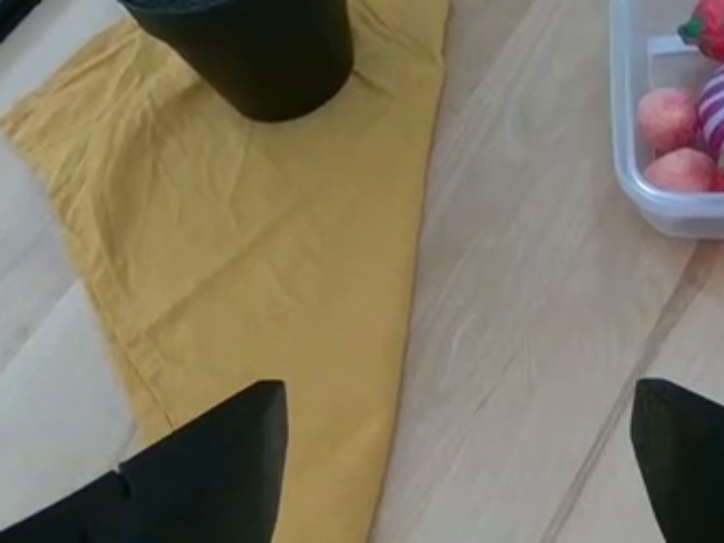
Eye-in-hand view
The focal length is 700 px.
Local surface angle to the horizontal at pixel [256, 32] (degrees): 78
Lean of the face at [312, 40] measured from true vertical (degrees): 10
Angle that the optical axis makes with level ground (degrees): 57
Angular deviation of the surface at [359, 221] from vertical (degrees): 87
